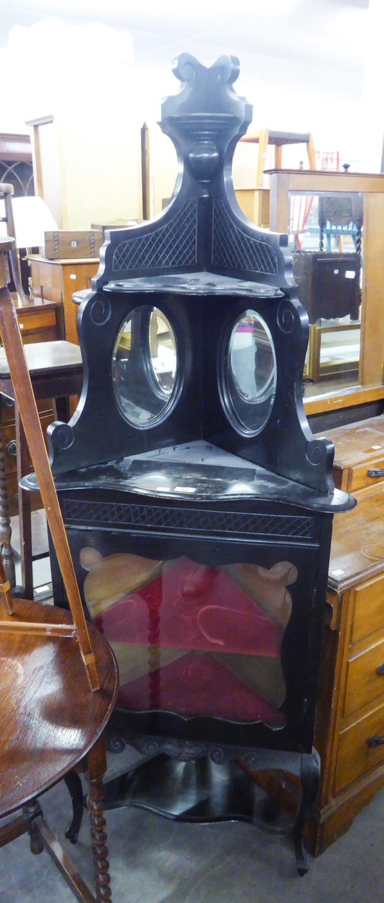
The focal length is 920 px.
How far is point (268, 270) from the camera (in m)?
1.98
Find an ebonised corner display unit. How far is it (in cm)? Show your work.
Location: (201, 464)
Edges: (182, 59), (302, 868)
Size in pixels = √((302 - 182)² + (868 - 59)²) = 818 px
Real size ≈ 188.8 cm
Depth = focal length · real size / size in pixels = 920 · 188.8 / 818 = 212.3 cm
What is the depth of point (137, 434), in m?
2.17
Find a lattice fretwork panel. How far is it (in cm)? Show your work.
Location: (188, 518)
Edges: (64, 509), (313, 529)
Size in pixels = √((313 - 64)² + (529 - 509)²) = 250 px
Real size ≈ 55.4 cm
Depth = focal length · real size / size in pixels = 920 · 55.4 / 250 = 203.9 cm
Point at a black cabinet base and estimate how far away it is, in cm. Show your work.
Location: (216, 792)
Edges: (106, 783), (313, 799)
Size in pixels = √((313 - 106)² + (799 - 783)²) = 208 px
Real size ≈ 58.2 cm
Depth = focal length · real size / size in pixels = 920 · 58.2 / 208 = 257.4 cm
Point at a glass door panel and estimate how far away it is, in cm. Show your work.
Location: (194, 633)
Edges: (84, 584), (282, 673)
Size in pixels = √((282 - 84)² + (673 - 584)²) = 217 px
Real size ≈ 52.1 cm
Depth = focal length · real size / size in pixels = 920 · 52.1 / 217 = 220.9 cm
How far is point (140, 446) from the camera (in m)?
2.19
